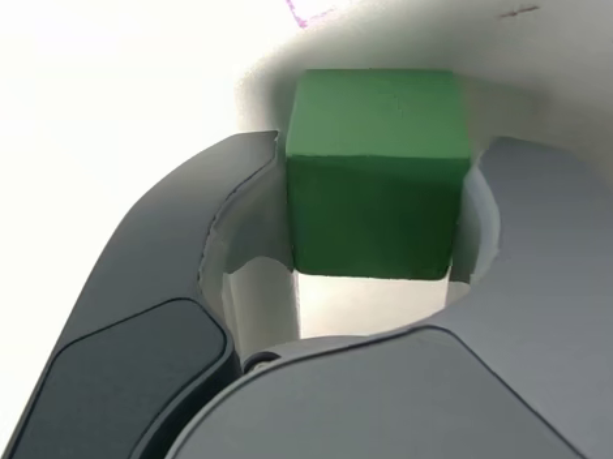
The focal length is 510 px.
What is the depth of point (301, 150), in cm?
10.6
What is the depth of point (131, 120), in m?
0.159
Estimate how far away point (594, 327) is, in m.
0.061
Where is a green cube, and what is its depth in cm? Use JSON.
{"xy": [377, 174], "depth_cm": 10.5}
